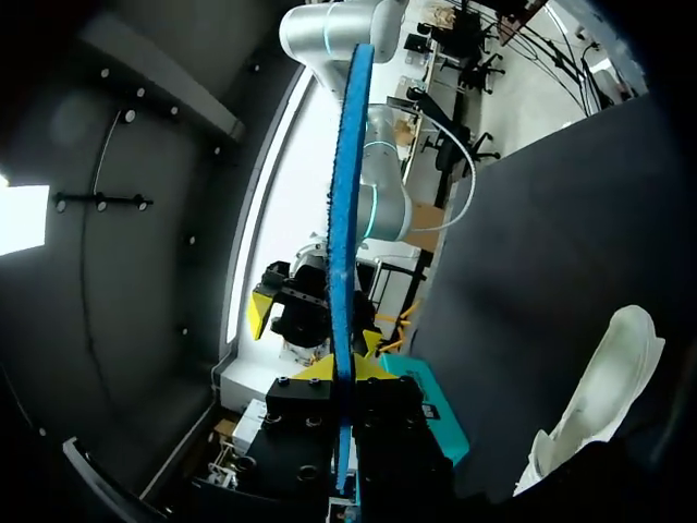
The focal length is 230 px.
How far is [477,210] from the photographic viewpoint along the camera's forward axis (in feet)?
2.058

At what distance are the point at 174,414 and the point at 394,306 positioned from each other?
376.5 centimetres

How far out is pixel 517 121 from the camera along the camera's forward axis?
1.336 m

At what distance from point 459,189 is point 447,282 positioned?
0.387 meters

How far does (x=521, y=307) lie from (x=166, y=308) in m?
3.598

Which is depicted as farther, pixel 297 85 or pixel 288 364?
pixel 288 364

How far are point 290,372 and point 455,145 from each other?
3965mm

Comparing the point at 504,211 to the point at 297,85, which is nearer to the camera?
the point at 504,211

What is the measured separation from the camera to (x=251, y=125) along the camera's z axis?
2.653 m

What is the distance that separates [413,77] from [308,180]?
8.434ft

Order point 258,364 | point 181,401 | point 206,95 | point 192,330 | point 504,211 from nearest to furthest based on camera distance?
point 504,211 < point 206,95 < point 181,401 < point 192,330 < point 258,364

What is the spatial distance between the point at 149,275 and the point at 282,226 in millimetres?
2012

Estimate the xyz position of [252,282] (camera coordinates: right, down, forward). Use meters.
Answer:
(-1.473, 0.241, 3.379)

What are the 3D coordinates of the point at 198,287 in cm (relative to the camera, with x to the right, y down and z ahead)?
(-225.3, 30.2, 298.4)

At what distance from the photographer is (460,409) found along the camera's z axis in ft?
1.356

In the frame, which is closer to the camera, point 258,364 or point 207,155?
point 207,155

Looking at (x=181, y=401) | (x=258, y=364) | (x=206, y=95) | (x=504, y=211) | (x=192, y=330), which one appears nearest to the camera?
(x=504, y=211)

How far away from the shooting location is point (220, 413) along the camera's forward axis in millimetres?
3052

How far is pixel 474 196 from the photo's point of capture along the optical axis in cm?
66.3

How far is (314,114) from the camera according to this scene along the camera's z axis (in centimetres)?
296.8

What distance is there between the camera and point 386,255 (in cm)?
315.3

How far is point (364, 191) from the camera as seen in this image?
15.34 inches

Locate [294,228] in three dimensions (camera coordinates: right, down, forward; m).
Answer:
(-0.745, -0.560, 3.216)
